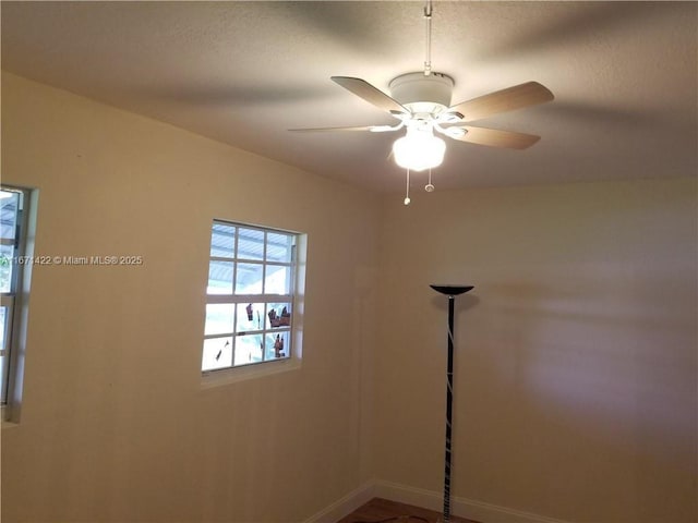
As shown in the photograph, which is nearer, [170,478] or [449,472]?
[170,478]

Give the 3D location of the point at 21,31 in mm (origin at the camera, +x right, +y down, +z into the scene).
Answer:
(-992, -698, 1482)

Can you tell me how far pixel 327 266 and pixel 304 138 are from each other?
1.17 metres

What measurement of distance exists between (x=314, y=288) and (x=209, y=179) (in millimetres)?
1097

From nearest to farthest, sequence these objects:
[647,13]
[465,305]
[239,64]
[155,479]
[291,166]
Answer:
[647,13] → [239,64] → [155,479] → [291,166] → [465,305]

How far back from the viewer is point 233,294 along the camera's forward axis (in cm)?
287

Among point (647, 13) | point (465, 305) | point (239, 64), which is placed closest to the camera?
point (647, 13)

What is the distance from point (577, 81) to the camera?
1731mm

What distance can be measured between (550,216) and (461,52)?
7.56 feet

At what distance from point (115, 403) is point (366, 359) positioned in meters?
2.15

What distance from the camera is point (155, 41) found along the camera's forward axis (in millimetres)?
1521

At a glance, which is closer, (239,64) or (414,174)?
(239,64)

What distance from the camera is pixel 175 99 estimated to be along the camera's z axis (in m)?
2.02

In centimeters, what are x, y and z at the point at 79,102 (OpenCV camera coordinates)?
(-112, -66, 203)

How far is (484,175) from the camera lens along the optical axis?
10.8 feet

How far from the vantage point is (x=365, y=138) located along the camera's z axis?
8.13 ft

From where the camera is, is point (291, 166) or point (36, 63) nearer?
point (36, 63)

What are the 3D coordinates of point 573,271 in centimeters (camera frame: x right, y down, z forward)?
(158, 7, 344)

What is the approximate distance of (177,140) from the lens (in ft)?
7.98

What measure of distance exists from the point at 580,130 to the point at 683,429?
213 centimetres

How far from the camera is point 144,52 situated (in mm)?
1602

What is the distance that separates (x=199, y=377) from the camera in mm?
2533
